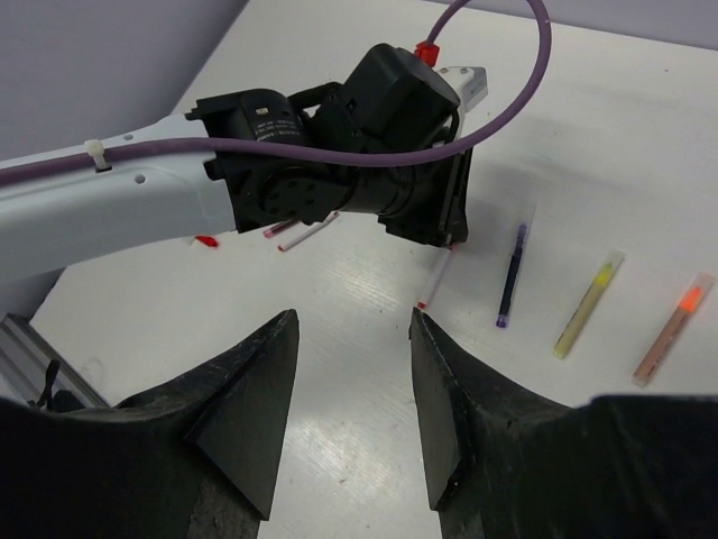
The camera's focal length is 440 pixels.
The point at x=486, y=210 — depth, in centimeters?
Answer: 49.3 cm
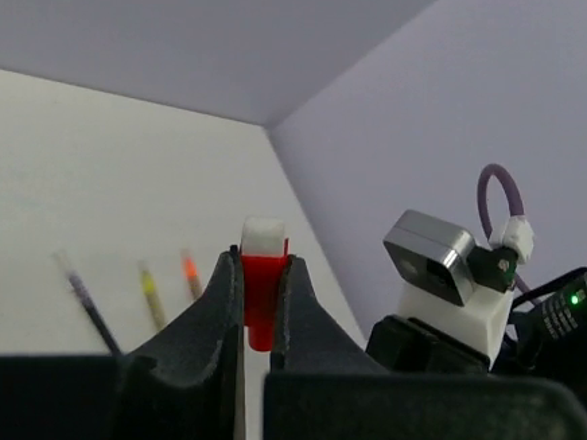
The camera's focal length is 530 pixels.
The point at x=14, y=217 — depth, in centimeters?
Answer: 51.6 cm
